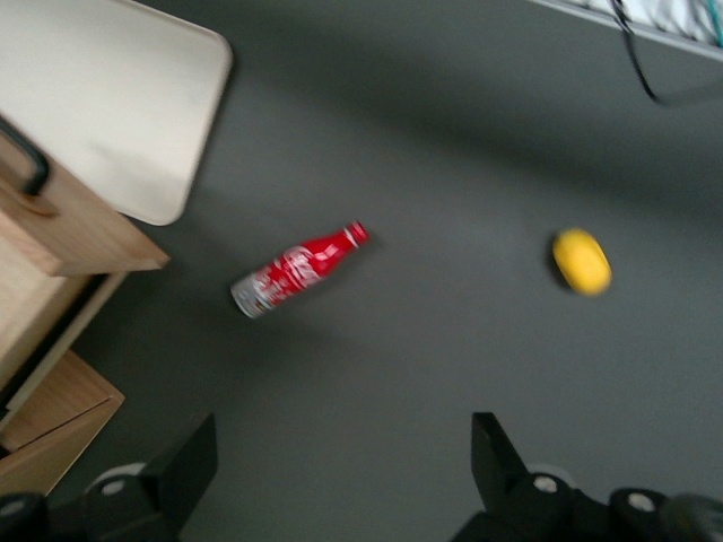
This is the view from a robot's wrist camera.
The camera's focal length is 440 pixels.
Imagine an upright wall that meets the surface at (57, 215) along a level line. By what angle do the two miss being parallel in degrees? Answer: 3°
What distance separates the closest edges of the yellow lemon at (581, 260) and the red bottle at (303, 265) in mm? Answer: 239 mm
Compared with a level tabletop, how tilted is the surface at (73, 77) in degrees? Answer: 0°
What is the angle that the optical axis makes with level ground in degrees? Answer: 83°
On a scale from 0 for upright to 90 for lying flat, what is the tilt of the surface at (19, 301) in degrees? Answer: 81°
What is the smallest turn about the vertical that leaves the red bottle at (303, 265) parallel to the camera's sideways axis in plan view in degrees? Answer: 30°
